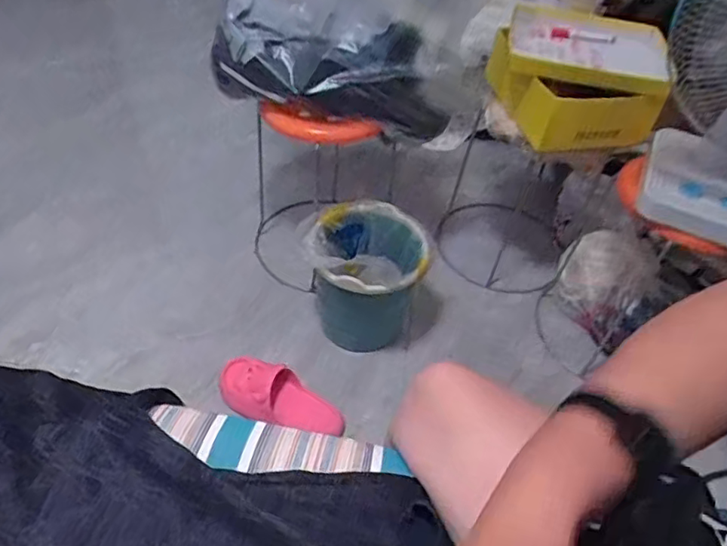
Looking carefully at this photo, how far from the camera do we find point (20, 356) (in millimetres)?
1198

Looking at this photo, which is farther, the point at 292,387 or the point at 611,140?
the point at 611,140

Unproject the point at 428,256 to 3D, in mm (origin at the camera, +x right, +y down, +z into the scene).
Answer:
(131, -34, 1143)

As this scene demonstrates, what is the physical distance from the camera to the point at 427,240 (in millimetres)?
1184

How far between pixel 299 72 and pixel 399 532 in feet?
3.019

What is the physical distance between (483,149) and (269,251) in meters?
0.926

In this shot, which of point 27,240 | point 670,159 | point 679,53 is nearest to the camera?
point 679,53

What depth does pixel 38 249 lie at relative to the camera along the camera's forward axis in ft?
4.397

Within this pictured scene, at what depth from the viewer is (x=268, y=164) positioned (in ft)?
5.843

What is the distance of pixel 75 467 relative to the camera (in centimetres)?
51.4

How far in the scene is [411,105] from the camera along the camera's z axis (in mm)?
1189

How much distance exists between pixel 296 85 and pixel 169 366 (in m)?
0.658

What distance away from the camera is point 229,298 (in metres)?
1.362

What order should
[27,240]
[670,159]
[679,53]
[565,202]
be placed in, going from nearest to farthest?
[679,53] → [670,159] → [27,240] → [565,202]

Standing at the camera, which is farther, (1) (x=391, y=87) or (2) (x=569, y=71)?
(2) (x=569, y=71)

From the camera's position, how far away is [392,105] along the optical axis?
117.1 cm

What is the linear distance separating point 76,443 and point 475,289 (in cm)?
108.0

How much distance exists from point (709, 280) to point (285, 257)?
112.0 cm

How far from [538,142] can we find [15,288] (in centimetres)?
120.4

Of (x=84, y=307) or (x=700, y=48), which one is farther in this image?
(x=84, y=307)

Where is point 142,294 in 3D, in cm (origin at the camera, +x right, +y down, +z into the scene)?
(-52.2, 5.1, 135.3)

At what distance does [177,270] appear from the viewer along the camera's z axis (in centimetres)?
137.8

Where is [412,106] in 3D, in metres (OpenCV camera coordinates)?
(0.103, -0.347, 1.193)
